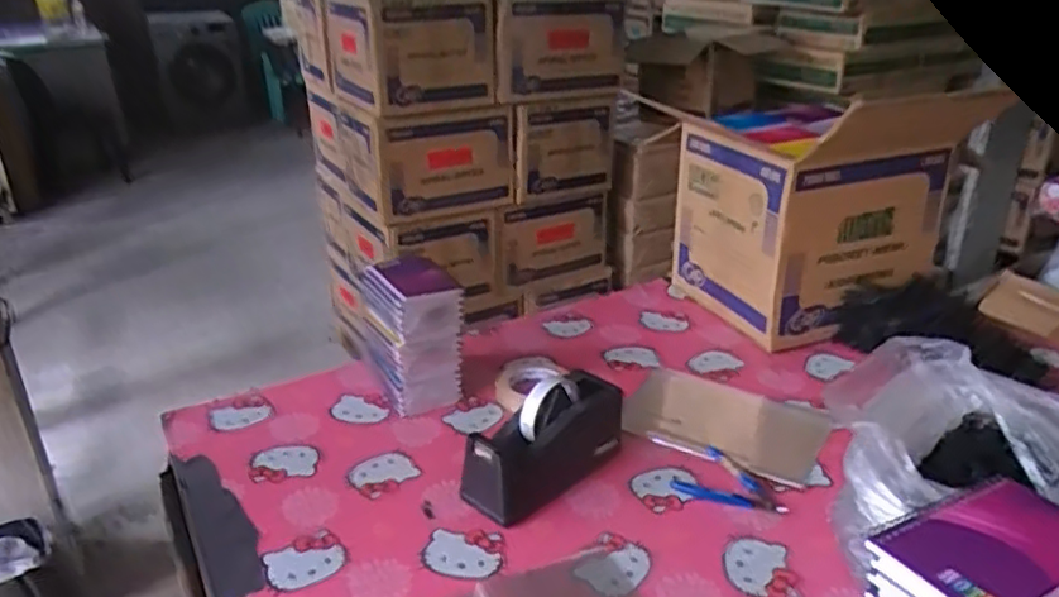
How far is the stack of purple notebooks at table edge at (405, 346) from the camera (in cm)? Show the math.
Opposite edges: (410, 254), (417, 415)
Physical span ≈ 21.7 cm
Span in the image = sqrt((417 - 410)^2 + (415 - 254)^2) = 161 px
Focal length ≈ 790 px
Distance from the camera = focal length * physical span / span in the image = 790 * 21.7 / 161 = 106.5 cm
